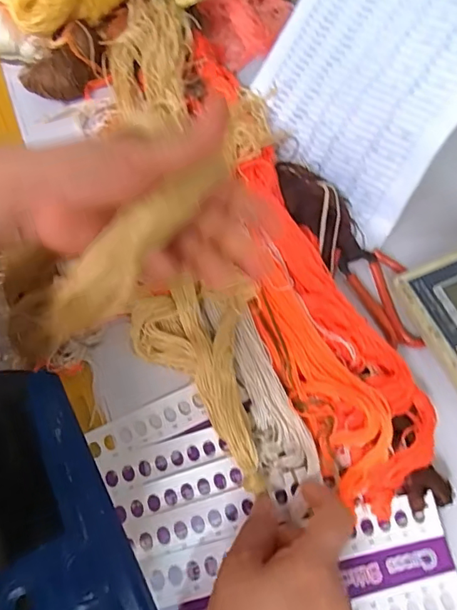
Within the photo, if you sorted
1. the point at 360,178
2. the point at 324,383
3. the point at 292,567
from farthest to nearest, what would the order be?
the point at 360,178, the point at 324,383, the point at 292,567

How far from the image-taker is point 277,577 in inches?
12.34

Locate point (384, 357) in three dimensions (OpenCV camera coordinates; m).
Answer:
(0.121, 0.040, 0.441)

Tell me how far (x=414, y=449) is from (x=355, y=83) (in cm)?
33.5

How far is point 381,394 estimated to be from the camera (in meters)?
0.415

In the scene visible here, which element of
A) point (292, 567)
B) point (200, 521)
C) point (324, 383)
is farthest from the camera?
point (324, 383)

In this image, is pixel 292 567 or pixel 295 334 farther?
pixel 295 334

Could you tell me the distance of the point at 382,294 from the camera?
50.0 cm

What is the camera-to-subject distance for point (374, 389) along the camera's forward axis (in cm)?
41.7

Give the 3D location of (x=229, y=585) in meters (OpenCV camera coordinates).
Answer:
(-0.005, 0.168, 0.317)

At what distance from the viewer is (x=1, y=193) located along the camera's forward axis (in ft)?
0.827

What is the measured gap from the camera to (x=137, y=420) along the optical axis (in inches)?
15.67

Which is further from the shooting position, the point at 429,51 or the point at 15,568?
the point at 429,51

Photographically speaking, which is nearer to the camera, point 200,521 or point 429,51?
point 200,521

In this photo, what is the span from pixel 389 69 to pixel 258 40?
0.192 m

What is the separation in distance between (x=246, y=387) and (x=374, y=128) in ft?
0.907

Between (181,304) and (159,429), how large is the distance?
0.106 meters

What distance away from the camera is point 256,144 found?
497 millimetres

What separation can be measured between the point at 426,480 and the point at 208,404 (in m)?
0.171

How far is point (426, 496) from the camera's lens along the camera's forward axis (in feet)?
1.362

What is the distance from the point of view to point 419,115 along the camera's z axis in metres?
0.465

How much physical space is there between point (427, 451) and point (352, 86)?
33.6 cm

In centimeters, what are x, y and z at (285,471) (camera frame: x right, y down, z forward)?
(3.6, 12.5, 40.3)
